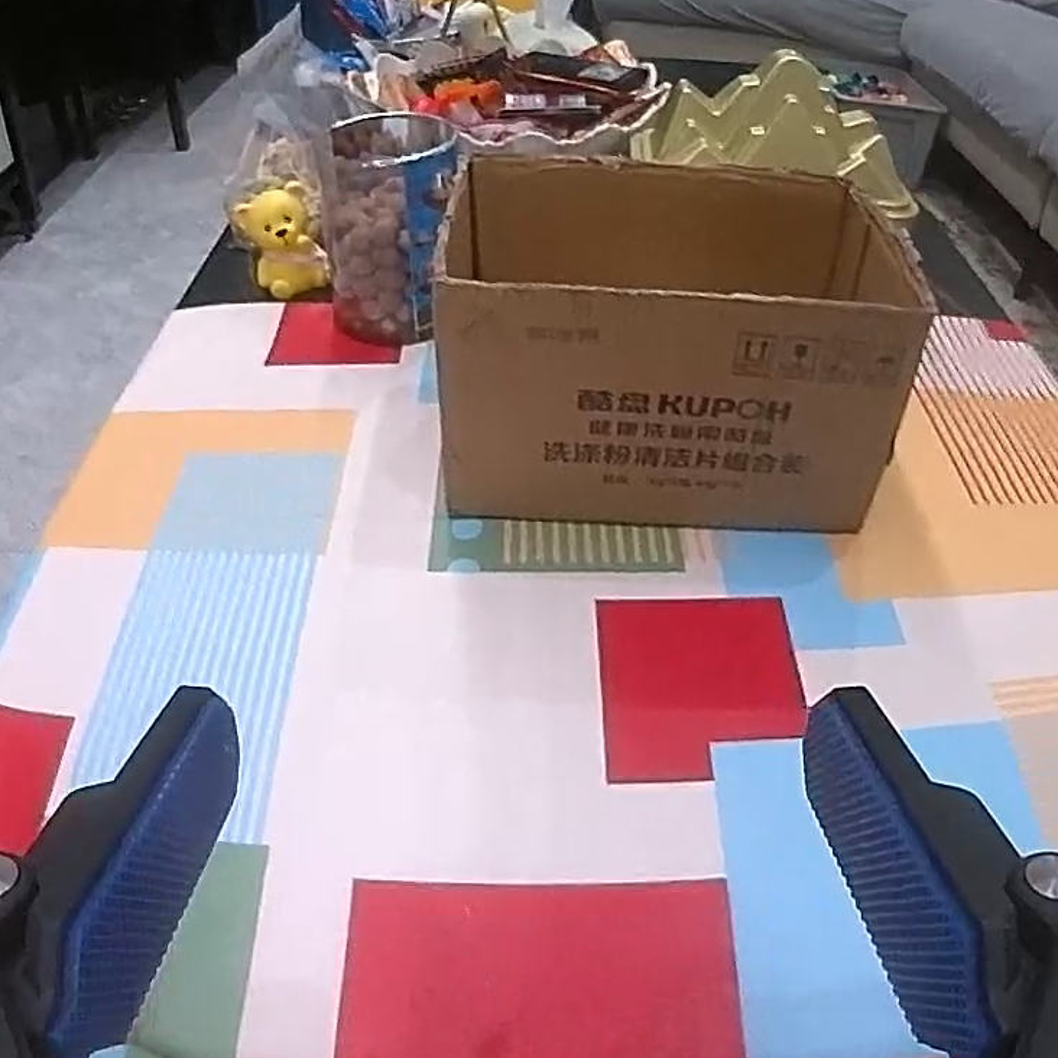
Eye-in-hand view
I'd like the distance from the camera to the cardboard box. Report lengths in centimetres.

Somewhere near 39.3 centimeters.

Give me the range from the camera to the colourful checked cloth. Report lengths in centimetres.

Depth: 27.8 centimeters.

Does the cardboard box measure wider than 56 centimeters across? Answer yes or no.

no

